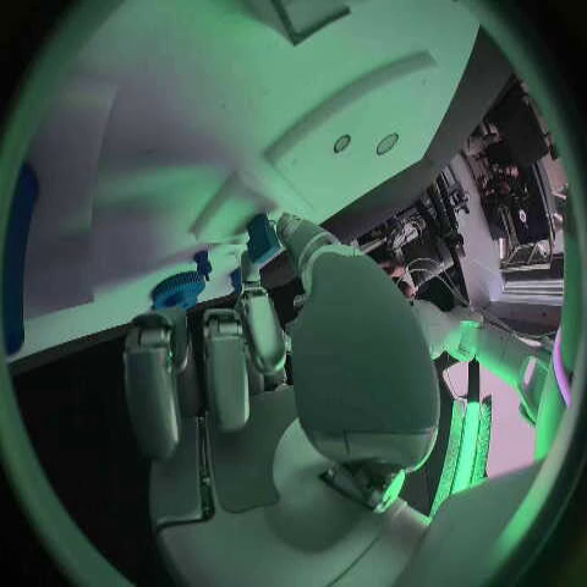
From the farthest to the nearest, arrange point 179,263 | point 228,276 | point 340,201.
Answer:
point 228,276
point 340,201
point 179,263

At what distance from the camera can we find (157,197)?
62 millimetres

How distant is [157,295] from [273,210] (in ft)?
0.43

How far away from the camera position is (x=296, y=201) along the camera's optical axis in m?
0.13

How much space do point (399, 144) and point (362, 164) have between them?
4.1 cm

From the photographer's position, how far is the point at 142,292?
124 mm

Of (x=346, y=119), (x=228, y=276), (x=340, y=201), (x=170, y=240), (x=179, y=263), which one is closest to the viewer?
(x=346, y=119)

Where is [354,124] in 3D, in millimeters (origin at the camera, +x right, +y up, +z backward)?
(37, 77, -70)

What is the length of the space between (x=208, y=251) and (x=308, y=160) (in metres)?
0.11

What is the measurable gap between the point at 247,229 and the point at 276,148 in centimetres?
6.3

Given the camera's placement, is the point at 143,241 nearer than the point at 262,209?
Yes

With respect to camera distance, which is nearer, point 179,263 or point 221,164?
point 221,164

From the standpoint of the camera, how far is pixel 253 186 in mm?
92

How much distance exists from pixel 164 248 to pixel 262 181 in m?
0.08

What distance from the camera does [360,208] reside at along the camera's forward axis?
9.74 inches

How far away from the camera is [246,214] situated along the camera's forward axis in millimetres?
110

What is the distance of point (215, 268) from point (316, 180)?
5.29 inches

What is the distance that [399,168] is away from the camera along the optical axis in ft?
0.50

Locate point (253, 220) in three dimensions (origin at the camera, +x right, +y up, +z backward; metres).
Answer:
(-0.027, 0.045, -0.120)

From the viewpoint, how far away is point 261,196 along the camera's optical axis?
104 mm

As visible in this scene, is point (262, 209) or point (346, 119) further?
point (262, 209)

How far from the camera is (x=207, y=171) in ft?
0.23

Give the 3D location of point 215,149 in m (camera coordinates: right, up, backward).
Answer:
(-0.034, 0.054, -0.062)
